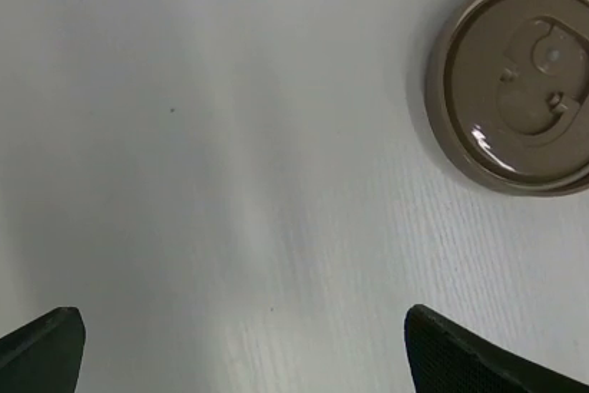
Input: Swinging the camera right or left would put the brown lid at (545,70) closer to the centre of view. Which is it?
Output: right
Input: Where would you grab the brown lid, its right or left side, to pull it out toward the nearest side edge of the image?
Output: right
